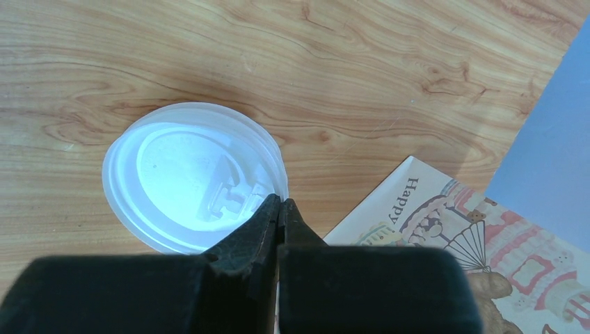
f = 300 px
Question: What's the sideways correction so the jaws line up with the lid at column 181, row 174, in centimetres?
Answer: left: 5.5 centimetres

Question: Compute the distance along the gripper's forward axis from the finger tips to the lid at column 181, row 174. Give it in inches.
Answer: approx. 0.8 inches

